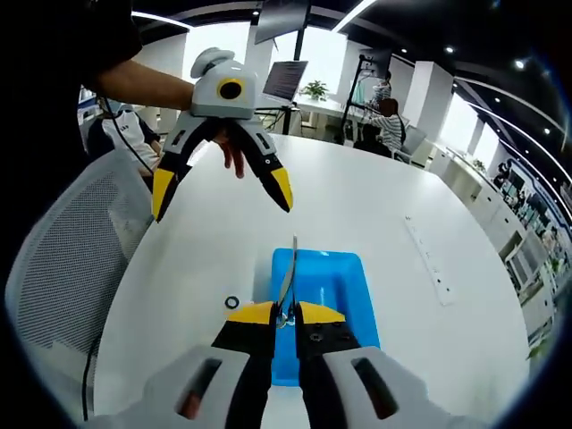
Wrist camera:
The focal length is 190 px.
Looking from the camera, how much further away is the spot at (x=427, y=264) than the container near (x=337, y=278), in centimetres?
Approx. 5.3 centimeters.
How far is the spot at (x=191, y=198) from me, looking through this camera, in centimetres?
Approx. 36.7 centimeters.
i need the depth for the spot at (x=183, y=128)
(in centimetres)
Approx. 16.4 centimeters.
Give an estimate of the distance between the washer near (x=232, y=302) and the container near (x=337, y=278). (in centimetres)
Approx. 15.7 centimeters.
